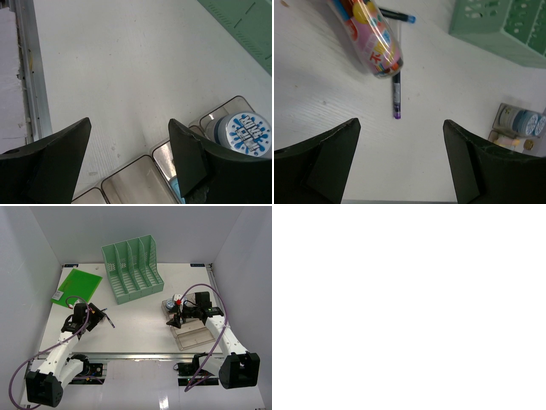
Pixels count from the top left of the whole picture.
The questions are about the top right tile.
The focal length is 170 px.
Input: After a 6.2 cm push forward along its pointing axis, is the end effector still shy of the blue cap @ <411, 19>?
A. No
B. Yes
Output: B. Yes
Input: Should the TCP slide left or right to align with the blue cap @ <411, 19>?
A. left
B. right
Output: B. right
